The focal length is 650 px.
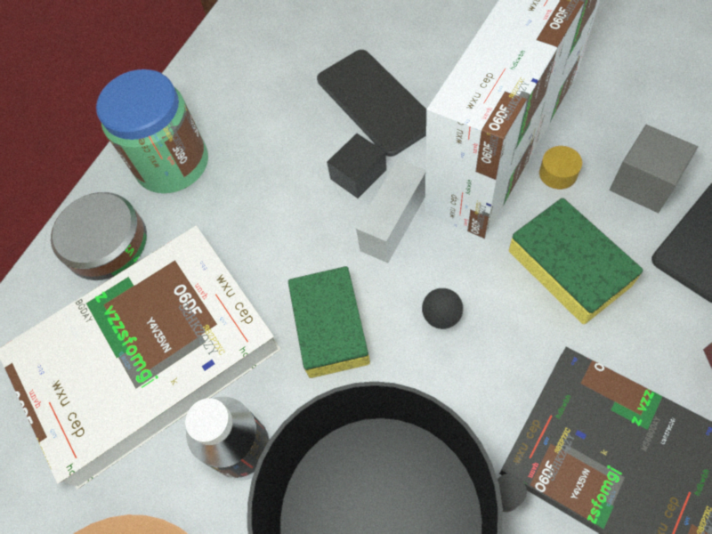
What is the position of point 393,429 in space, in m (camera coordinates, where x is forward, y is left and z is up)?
(0.541, -0.032, -0.136)

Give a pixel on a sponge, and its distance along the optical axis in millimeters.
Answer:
[327,322], 560 millimeters

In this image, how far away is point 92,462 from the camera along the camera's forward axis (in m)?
0.53

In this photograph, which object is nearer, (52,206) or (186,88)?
(186,88)

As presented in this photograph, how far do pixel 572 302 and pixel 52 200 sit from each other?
153.5 cm

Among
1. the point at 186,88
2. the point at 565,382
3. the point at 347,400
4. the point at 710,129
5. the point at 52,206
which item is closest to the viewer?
the point at 347,400

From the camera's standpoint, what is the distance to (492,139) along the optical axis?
487mm

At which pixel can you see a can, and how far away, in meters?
[99,236], 0.615 meters

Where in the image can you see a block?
(652, 168)

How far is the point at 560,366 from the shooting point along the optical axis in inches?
21.12

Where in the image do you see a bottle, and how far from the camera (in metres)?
[226,436], 0.458 metres

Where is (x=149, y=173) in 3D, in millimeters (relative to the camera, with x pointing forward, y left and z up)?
(636, 204, 92)

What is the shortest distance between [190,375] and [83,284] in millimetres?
171

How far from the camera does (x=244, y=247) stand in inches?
25.05

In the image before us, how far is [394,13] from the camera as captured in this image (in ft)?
2.50

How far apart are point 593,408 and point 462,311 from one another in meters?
0.13

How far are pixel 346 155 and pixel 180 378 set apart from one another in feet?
0.87

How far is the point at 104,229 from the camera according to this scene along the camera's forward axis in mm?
618

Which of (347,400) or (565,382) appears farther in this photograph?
(565,382)

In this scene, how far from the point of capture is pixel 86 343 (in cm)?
56.8

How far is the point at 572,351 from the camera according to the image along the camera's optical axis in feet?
1.77
